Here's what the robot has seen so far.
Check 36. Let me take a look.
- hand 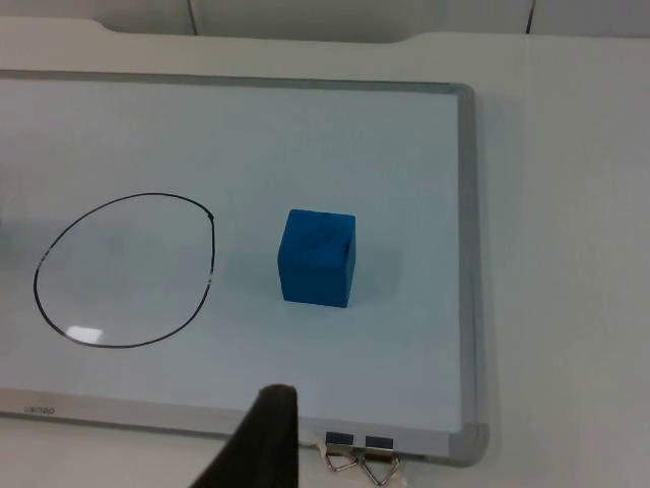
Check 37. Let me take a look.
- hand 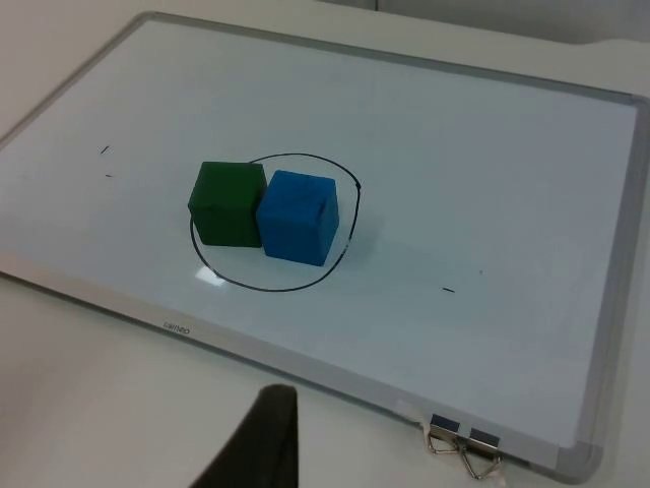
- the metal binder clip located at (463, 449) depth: 39.3 cm
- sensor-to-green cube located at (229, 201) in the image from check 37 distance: 47.2 cm
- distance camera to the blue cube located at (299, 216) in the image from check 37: 45.4 cm
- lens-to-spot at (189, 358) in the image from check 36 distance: 44.4 cm
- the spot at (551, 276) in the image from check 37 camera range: 47.0 cm
